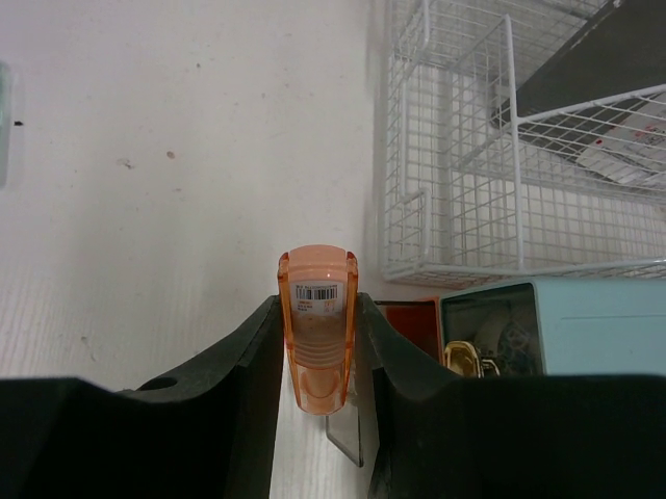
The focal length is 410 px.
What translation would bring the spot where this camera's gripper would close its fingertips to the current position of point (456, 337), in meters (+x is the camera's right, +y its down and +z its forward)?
(0.064, 0.022, 0.049)

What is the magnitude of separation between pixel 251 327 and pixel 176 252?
167 mm

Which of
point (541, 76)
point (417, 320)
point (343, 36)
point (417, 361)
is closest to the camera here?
point (417, 361)

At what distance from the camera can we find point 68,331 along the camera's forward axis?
233 mm

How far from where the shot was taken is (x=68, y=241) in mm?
242

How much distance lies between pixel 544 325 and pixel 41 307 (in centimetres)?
25.7

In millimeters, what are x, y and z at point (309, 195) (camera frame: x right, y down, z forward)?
(-18, -40, 289)

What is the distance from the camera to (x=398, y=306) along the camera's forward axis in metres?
0.26

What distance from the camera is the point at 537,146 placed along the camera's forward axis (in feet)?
1.16

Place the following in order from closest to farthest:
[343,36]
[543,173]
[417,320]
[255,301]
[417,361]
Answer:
[417,361] < [417,320] < [255,301] < [343,36] < [543,173]

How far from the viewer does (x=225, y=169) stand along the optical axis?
277mm

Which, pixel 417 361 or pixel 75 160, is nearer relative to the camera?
pixel 417 361

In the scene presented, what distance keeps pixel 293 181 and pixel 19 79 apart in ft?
0.59

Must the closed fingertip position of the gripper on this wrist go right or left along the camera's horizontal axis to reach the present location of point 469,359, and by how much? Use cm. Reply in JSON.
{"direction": "right", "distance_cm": 6.0}

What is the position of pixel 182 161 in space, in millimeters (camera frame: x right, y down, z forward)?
(-100, -60, 270)

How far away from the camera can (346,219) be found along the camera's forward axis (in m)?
0.29

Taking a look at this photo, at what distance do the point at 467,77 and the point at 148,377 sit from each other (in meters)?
0.33

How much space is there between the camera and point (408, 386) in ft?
0.23

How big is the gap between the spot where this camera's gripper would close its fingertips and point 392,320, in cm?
13.0

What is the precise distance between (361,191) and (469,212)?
0.09 metres

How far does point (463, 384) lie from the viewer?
3.4 cm

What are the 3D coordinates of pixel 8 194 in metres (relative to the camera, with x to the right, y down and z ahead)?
(-0.192, -0.034, 0.239)

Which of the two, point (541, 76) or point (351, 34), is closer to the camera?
point (541, 76)

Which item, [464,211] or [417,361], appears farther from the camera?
[464,211]

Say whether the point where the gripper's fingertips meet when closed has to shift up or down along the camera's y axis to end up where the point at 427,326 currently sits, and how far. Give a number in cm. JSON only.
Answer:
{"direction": "down", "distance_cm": 2.2}

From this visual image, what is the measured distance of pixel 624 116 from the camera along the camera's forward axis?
30.8cm

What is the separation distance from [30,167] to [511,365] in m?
0.28
